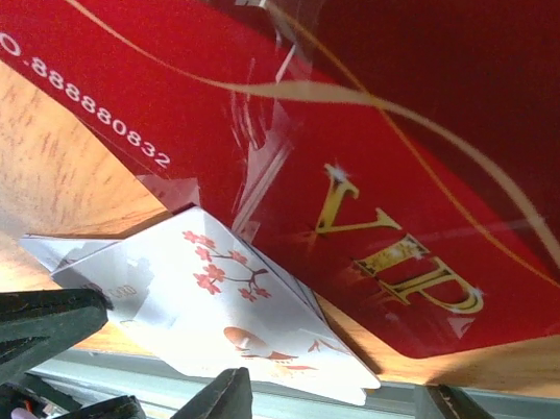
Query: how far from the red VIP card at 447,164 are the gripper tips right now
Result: 6.9 cm.
